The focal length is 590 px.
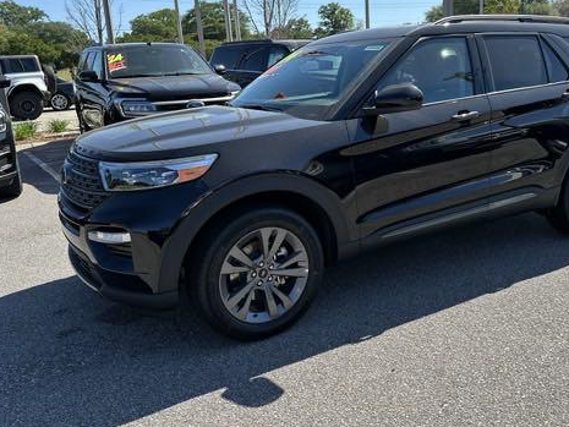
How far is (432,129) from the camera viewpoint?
3.75 m

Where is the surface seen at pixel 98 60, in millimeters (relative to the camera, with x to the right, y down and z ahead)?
(-2995, -2473, 9576)

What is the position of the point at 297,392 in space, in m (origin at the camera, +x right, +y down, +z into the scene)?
(0.07, 0.87, 2.91)

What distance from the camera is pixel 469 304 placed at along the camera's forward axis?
3.73m

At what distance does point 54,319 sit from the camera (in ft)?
12.6

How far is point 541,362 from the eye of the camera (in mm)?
3009

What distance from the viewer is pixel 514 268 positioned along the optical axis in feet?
14.0

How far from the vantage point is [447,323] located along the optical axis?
3.49 m

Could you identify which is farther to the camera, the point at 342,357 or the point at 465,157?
the point at 465,157

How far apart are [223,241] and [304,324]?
82 cm

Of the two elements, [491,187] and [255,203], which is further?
[491,187]

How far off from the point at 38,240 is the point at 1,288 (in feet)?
3.79

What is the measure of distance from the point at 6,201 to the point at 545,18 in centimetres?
610

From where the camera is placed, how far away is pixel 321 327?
3.55 m

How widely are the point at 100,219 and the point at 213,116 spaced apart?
107cm

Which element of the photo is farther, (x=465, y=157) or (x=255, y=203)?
(x=465, y=157)

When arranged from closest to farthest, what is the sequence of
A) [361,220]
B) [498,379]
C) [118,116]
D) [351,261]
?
[498,379] → [361,220] → [351,261] → [118,116]

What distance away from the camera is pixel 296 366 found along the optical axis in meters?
3.14

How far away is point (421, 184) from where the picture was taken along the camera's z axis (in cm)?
376

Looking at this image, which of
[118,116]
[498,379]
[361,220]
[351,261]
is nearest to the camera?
[498,379]

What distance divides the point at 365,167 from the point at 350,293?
3.15ft

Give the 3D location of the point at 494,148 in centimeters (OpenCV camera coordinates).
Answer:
(148, -46, 404)

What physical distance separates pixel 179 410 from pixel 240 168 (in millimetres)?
1241
